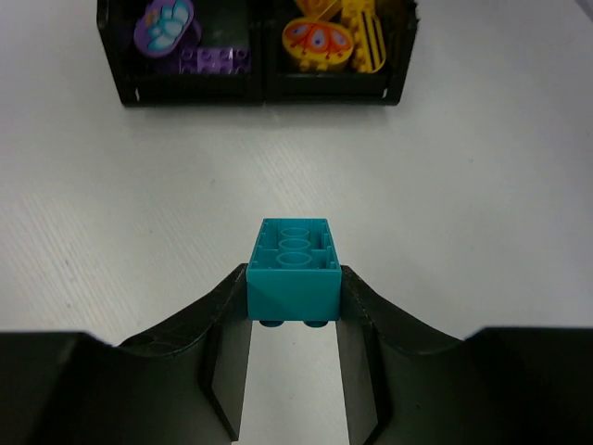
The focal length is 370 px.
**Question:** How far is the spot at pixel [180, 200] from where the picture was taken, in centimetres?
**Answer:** 32.1 centimetres.

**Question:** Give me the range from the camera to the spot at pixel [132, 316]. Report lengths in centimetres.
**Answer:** 30.1 centimetres.

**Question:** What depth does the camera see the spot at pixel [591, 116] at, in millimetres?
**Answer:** 367 millimetres.

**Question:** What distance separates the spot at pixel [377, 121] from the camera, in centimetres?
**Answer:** 34.9 centimetres.

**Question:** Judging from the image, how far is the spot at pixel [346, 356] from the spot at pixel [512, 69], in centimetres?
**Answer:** 38.8 centimetres.

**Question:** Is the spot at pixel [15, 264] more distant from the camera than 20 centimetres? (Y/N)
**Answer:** Y.

